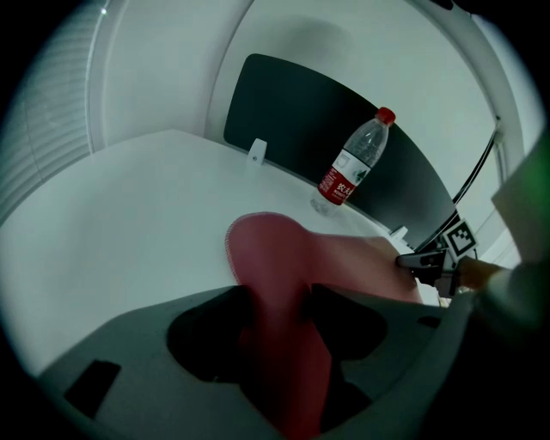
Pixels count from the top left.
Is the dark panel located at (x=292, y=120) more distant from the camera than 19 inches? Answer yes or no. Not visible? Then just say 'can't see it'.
No
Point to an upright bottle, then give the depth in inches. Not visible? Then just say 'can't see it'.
(x=353, y=163), 7.1 inches
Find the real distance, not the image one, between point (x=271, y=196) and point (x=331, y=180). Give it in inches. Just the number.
4.4
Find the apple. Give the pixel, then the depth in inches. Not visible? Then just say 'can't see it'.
can't see it
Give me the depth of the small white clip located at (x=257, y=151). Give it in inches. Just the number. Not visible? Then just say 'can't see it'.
11.8
